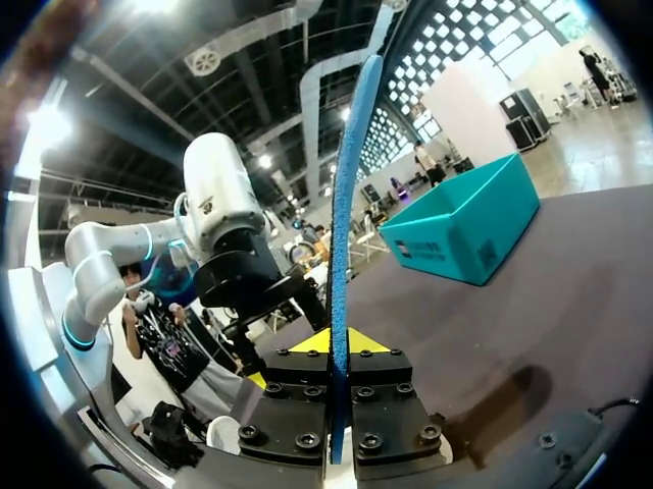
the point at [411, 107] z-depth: 554.4 cm
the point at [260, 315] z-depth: 22.8 cm
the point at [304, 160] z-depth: 732.6 cm
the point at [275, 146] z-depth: 648.8 cm
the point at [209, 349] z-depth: 231.1 cm
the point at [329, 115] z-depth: 632.0 cm
